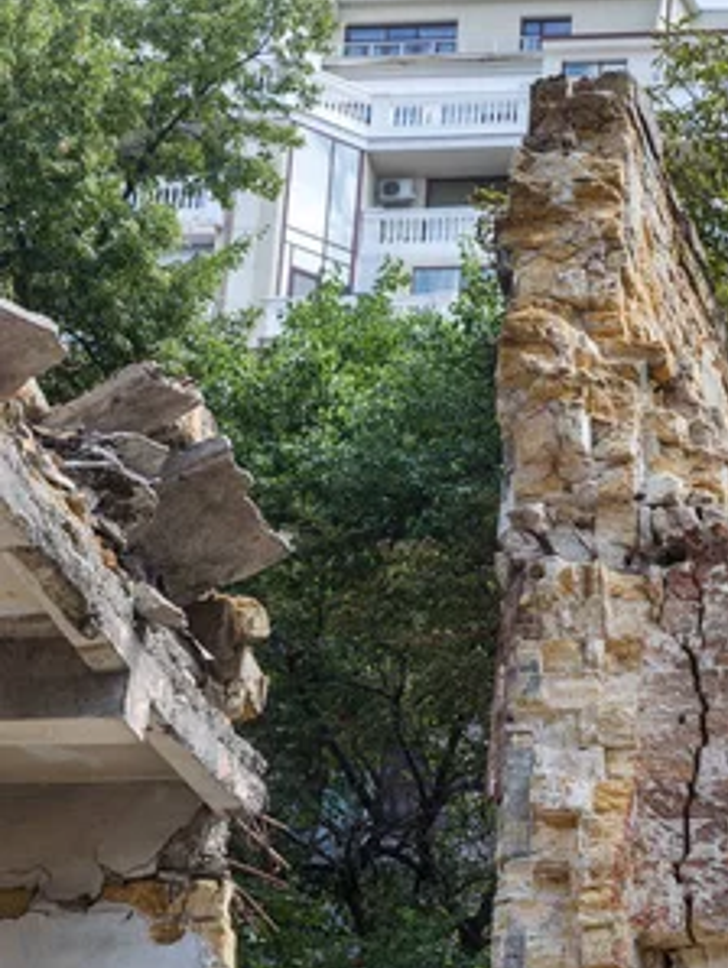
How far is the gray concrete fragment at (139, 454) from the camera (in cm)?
1183.6
